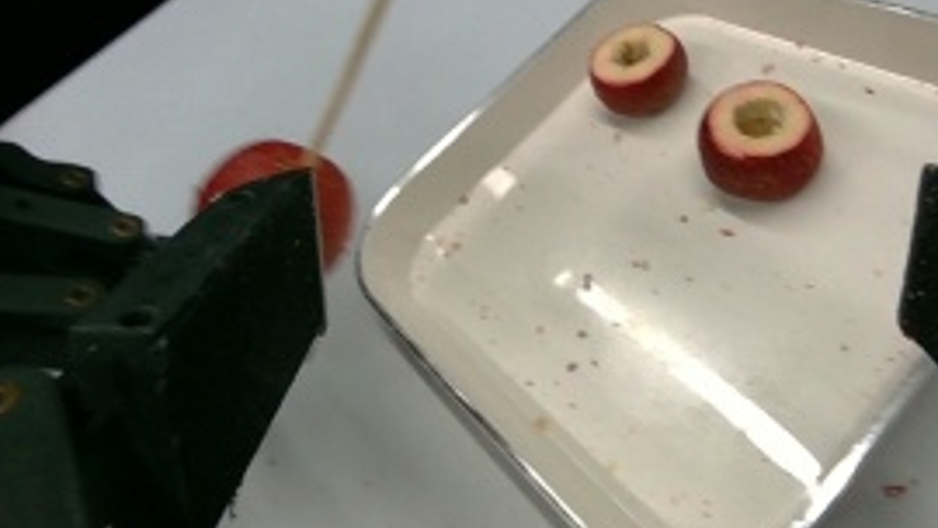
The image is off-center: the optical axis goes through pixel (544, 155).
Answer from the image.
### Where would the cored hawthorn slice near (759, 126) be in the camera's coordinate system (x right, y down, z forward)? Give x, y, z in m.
(0.056, -0.007, 0.196)

